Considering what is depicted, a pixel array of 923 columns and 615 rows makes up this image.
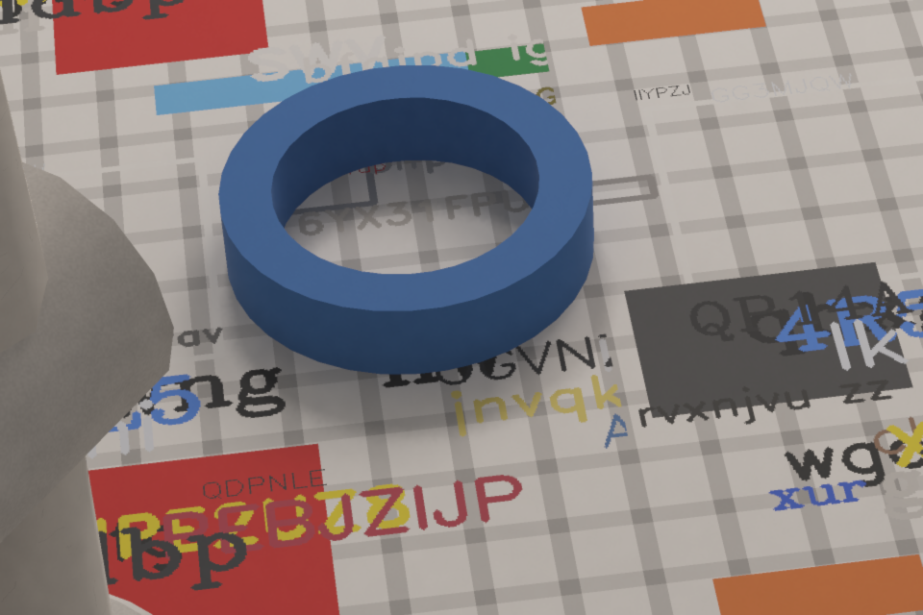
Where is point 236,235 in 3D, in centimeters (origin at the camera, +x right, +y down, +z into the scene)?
(-6.3, -2.0, 100.9)

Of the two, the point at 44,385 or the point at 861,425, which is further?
the point at 861,425

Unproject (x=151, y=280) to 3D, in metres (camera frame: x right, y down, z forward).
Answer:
(-0.068, -0.006, 0.793)

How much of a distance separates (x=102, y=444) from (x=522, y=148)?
5.95 inches

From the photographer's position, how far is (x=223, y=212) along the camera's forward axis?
1017 mm

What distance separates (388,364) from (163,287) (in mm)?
76

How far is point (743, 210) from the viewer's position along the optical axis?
1.043 m

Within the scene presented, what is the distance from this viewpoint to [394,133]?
1.059 metres

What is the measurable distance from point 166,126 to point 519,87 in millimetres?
110

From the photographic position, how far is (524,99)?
3.434ft

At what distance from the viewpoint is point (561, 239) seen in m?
1.002

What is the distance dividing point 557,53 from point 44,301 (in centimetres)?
35.5

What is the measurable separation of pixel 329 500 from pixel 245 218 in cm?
9.4

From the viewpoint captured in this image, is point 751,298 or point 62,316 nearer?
point 62,316

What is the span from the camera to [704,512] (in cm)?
95.6

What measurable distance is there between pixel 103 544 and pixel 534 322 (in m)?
0.137

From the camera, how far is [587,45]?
3.614ft

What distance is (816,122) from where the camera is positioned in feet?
3.511

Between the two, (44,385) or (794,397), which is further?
(794,397)

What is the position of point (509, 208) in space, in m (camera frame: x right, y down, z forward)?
(0.014, -0.029, 1.049)

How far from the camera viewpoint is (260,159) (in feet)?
3.388
